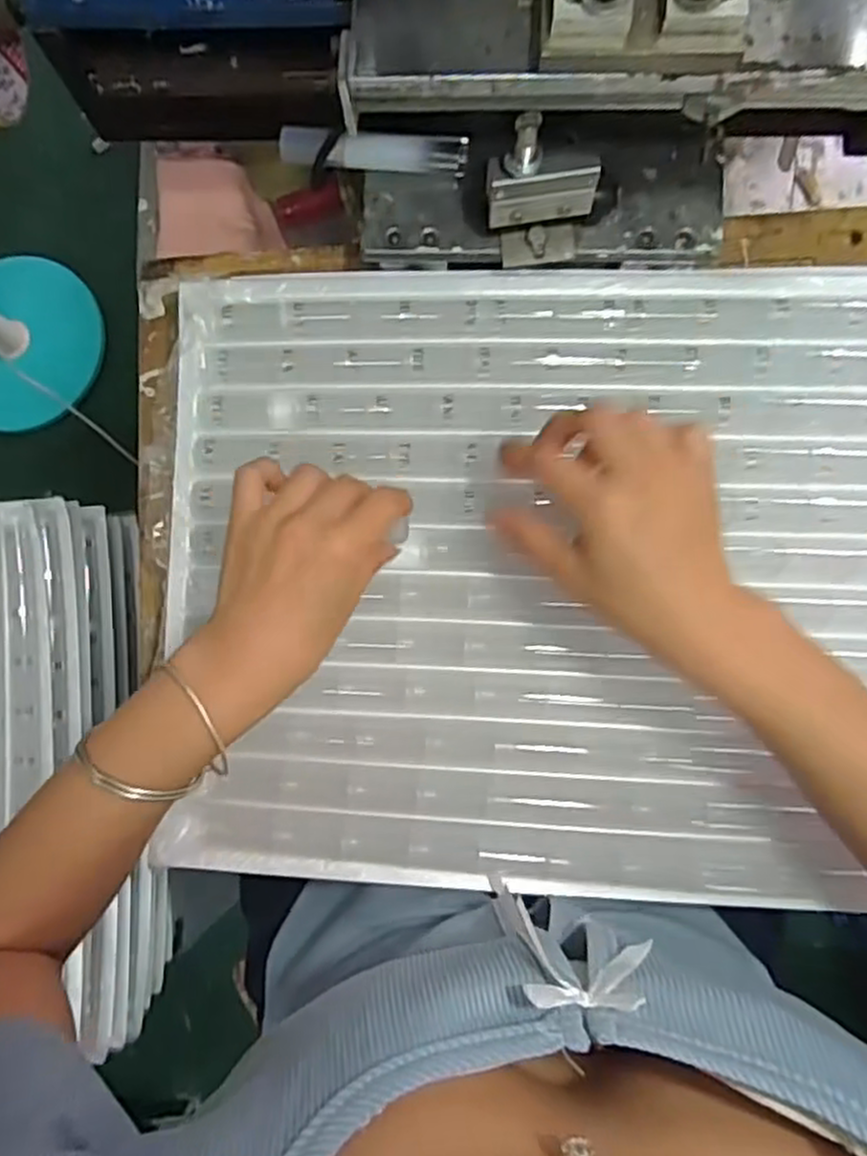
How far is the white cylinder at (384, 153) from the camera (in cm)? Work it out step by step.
Edges: (277, 146), (468, 158)
Physical span ~ 10.8 cm
Span in the image = sqrt((468 - 277)**2 + (158 - 146)**2) = 191 px
Focal length ~ 740 px
Depth = focal length * physical span / span in the image = 740 * 10.8 / 191 = 41.8 cm
